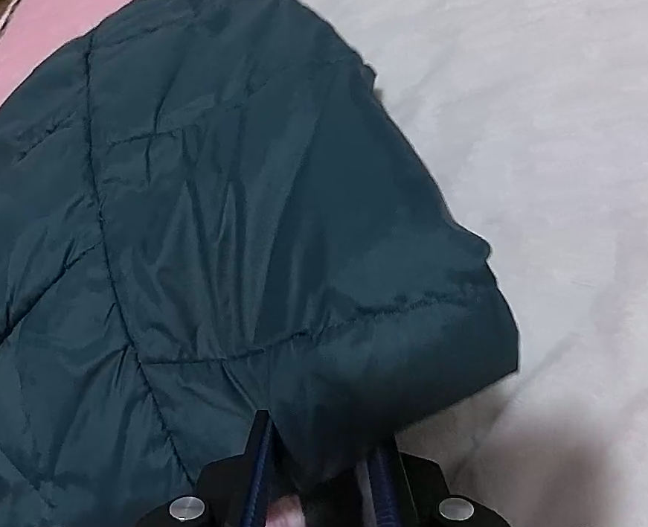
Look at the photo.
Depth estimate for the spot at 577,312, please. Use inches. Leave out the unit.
6.3
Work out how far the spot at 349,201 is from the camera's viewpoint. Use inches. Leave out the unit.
6.0
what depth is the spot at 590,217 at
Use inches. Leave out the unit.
6.8
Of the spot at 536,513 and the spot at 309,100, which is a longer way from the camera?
spot at 309,100
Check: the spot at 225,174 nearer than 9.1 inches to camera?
yes
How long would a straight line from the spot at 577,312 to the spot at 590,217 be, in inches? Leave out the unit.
1.8
